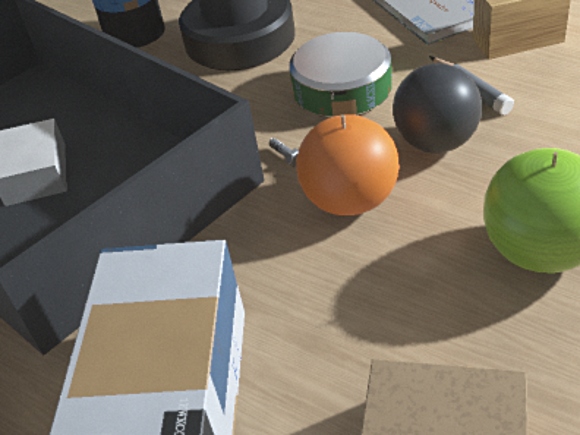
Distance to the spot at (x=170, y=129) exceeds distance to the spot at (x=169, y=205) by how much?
around 11.5cm
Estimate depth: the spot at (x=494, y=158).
around 57.1cm
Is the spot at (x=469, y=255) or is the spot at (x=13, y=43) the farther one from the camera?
the spot at (x=13, y=43)
